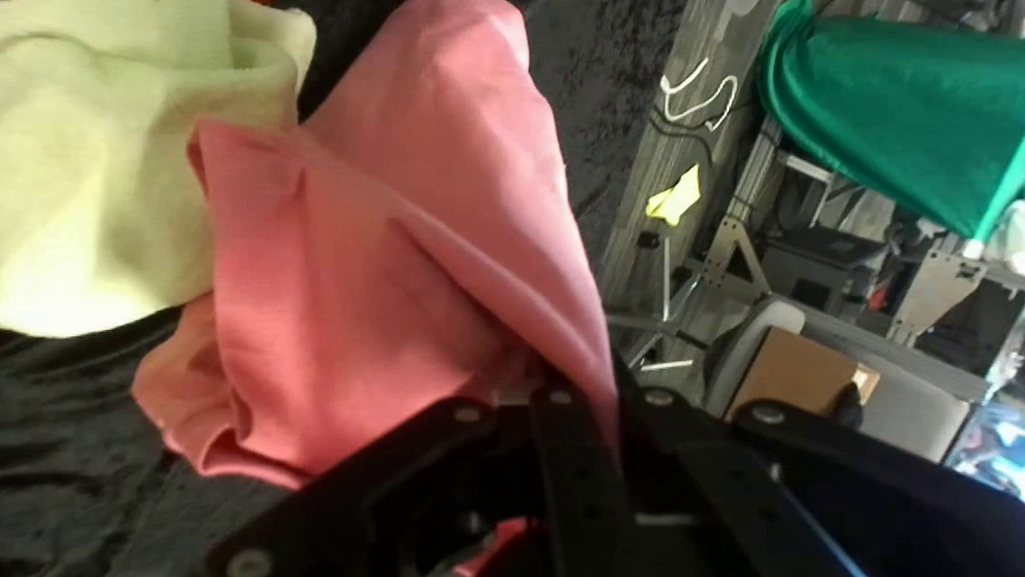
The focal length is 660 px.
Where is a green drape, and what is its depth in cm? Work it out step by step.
Position in the image: (907, 112)
Edge pixels: (877, 191), (913, 24)
Size in the image = sqrt((913 - 877)^2 + (191 - 24)^2) = 171 px
True size ≈ 62.6 cm
Depth = focal length * true size / size in the image = 660 * 62.6 / 171 = 241.6 cm
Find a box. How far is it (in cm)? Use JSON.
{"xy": [801, 377], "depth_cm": 191.6}
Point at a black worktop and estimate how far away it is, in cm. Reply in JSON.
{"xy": [35, 428], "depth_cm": 37.6}
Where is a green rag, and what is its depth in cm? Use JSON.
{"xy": [80, 157], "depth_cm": 24.1}
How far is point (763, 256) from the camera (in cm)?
275.1
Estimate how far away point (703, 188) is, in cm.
280.6
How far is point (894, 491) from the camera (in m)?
0.10
